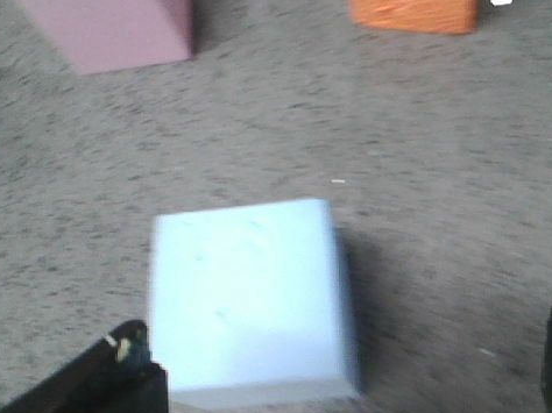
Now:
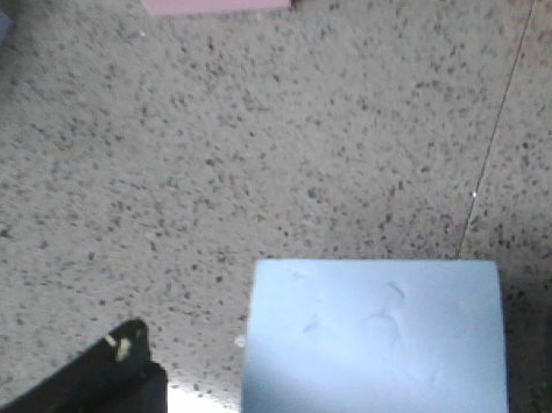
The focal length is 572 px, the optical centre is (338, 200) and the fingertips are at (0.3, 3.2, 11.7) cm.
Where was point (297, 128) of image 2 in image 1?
[200, 146]
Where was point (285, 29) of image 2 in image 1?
[187, 75]
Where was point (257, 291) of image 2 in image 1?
[160, 237]
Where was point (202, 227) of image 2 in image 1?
[130, 227]
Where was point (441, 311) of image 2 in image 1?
[287, 234]
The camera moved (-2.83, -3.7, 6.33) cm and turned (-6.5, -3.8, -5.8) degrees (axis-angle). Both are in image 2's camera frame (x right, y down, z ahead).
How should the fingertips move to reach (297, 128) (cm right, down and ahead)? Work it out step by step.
In image 1: (200, 146)
Lens distortion: small
Without the rotation = (200, 146) rotated by (6.5, 3.8, 5.8) degrees = (247, 69)
Disparity in y = 69 - 128 = -59 px
Pixels from centre = 69 - 200 = -131 px
Depth = (focal length * move down - pixels from centre * move ahead) / disparity = (572 * (-3.7) - (-131) * 6.33) / (-59) = (-2116.4 - (-829.23)) / (-59) = -1287.17 / (-59) = 21.8 cm
Right of the camera = (x - centre x) * depth / focal length = (297 - 338) * 21.8 / 572 = -1.6 cm
Down from the camera = (y - centre y) * depth / focal length = (128 - 200) * 21.8 / 572 = -2.7 cm
From the fingertips = (right, down, depth) - fingertips = (-1.6, -2.7, 21.8) - (0.3, 3.2, 11.7) = (-1.9, -5.9, 10.1) cm
Would closing now pinch that exact spot? no
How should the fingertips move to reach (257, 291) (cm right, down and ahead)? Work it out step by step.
In image 1: (160, 237)
Lens distortion: small
Without the rotation = (160, 237) rotated by (6.5, 3.8, 5.8) degrees = (201, 156)
Disparity in y = 156 - 291 = -135 px
Pixels from centre = 156 - 200 = -44 px
Depth = (focal length * move down - pixels from centre * move ahead) / disparity = (572 * (-3.7) - (-44) * 6.33) / (-135) = (-2116.4 - (-278.52)) / (-135) = -1837.88 / (-135) = 13.6 cm
Right of the camera = (x - centre x) * depth / focal length = (257 - 338) * 13.6 / 572 = -1.9 cm
Down from the camera = (y - centre y) * depth / focal length = (291 - 200) * 13.6 / 572 = 2.2 cm
From the fingertips = (right, down, depth) - fingertips = (-1.9, 2.2, 13.6) - (0.3, 3.2, 11.7) = (-2.2, -1.0, 1.9) cm
Would closing now pinch that exact spot? no
